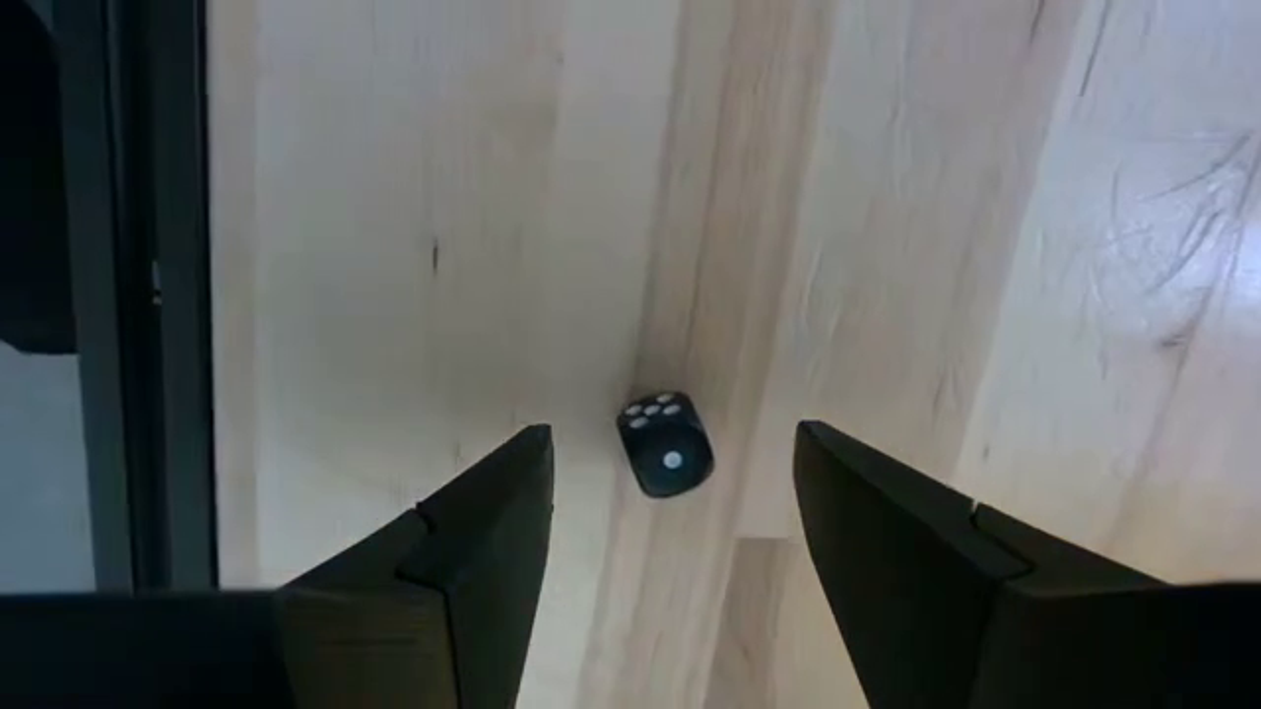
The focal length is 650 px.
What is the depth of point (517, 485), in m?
0.081
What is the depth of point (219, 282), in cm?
10.6
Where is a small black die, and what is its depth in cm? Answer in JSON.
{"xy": [659, 420], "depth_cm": 11.1}
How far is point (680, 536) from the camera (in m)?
0.128
